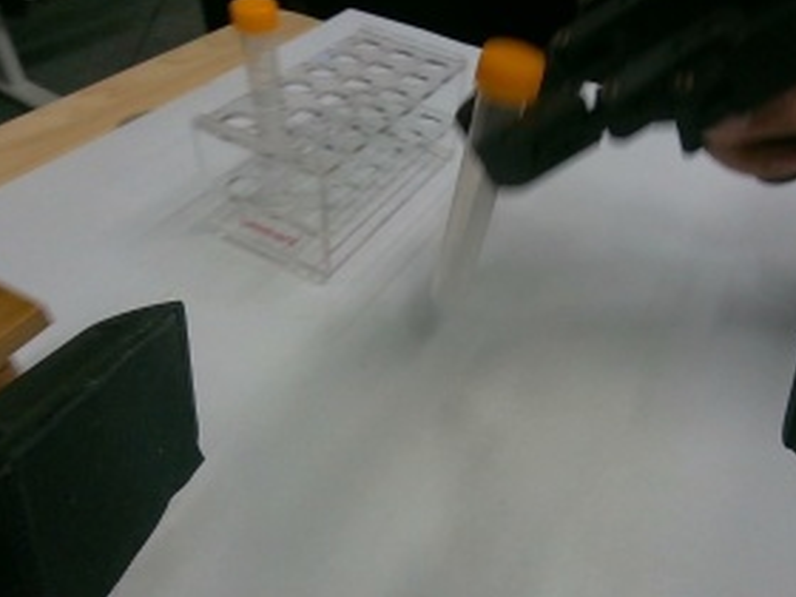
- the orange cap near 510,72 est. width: 20 millimeters
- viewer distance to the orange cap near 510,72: 192 millimeters
